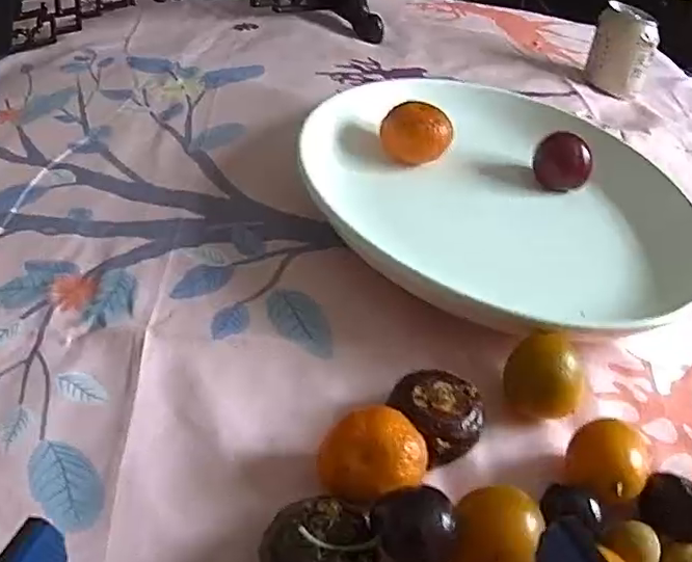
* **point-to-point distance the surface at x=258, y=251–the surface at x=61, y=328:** 10.8 centimeters
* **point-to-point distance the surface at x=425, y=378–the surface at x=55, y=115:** 34.6 centimeters
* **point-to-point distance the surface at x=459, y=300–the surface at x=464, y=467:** 7.1 centimeters
